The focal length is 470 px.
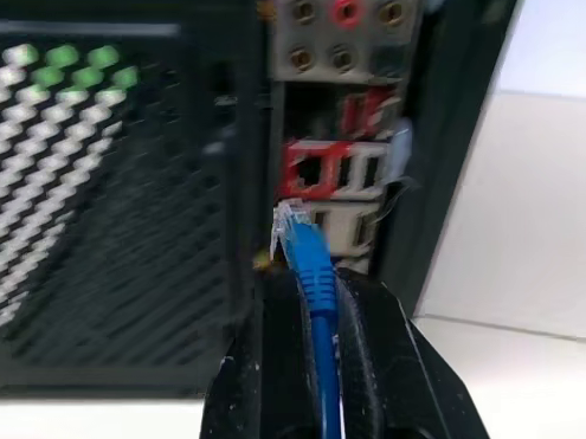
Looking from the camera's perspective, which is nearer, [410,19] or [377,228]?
[410,19]

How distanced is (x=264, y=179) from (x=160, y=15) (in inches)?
2.24

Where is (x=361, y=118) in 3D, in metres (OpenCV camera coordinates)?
(0.021, -0.031, 0.147)

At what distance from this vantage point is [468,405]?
6.3 centimetres

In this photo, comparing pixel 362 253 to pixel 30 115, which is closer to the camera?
pixel 30 115

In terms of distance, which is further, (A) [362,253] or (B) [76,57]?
(A) [362,253]

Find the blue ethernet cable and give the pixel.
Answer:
[313,270]

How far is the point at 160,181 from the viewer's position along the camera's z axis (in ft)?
0.490

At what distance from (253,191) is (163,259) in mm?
43

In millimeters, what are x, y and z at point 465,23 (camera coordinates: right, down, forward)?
(47, -54, 133)

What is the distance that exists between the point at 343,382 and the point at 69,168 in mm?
113

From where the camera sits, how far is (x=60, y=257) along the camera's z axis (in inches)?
6.36

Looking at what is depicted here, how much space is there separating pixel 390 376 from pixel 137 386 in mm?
175

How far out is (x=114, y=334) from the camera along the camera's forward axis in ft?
0.611

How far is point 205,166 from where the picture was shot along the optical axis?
0.148 meters

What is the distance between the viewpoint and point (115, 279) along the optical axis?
170 mm

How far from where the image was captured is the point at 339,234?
0.560 ft

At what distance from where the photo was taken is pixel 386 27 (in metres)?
0.132
